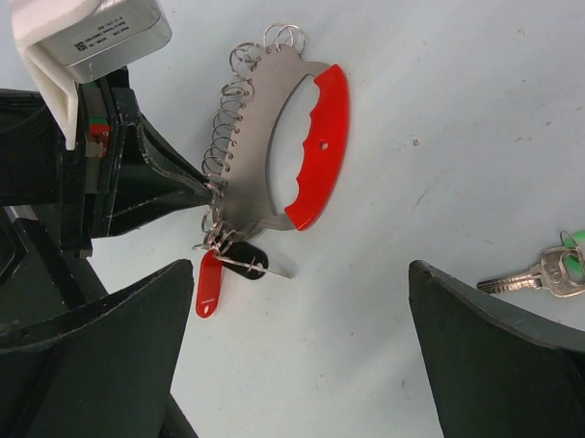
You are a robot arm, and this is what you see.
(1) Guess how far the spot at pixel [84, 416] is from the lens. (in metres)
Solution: Estimated at 0.077 m.
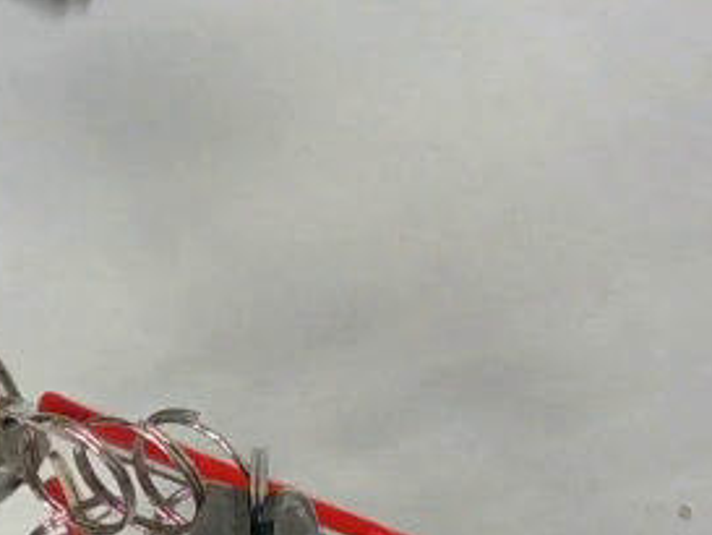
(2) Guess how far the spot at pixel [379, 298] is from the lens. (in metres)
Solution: Estimated at 0.321 m.
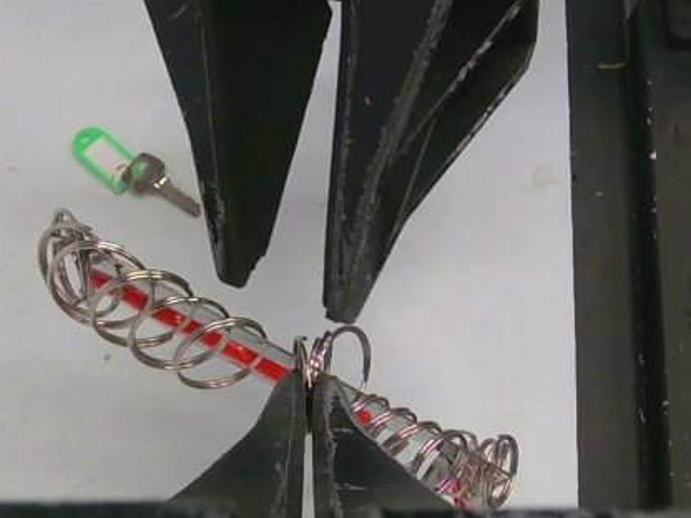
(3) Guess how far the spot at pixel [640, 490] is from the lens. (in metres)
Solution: Estimated at 0.313 m.
